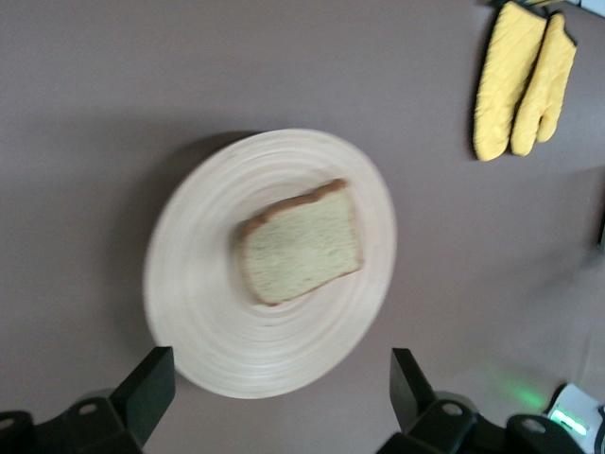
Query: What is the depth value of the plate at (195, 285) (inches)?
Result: 14.5 inches
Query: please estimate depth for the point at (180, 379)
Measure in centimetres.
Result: 40.6 centimetres
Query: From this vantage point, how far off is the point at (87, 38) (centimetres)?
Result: 29.0 centimetres
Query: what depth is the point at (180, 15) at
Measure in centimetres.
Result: 32.2 centimetres
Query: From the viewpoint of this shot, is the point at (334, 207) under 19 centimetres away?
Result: No
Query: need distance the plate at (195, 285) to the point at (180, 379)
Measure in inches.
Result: 4.8 inches
